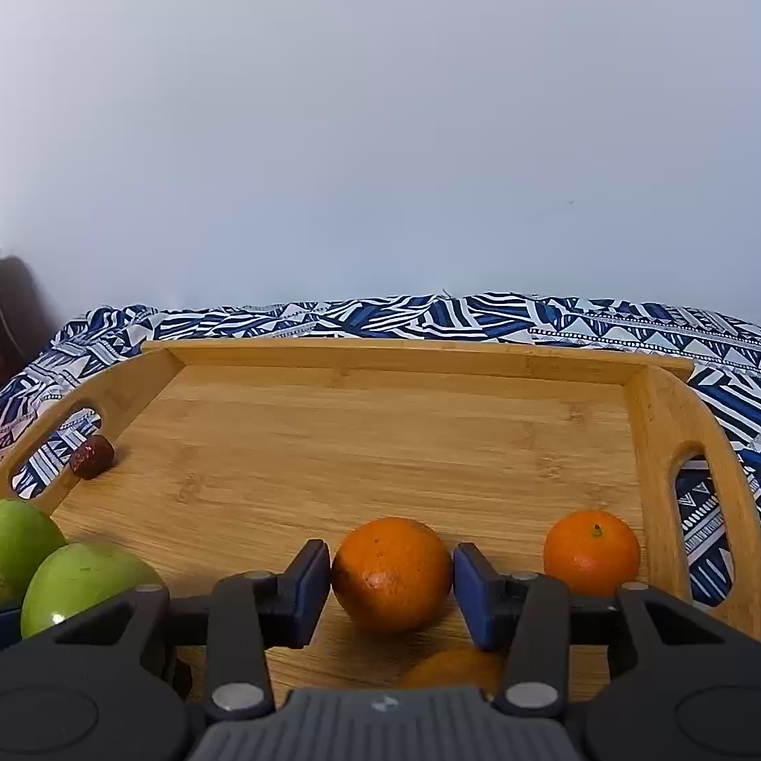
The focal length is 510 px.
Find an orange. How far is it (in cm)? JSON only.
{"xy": [391, 568], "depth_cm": 13.1}
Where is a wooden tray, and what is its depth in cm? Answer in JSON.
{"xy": [248, 449], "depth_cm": 26.1}
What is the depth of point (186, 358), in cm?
34.4
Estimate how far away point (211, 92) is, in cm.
38.5
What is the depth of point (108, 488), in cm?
24.7
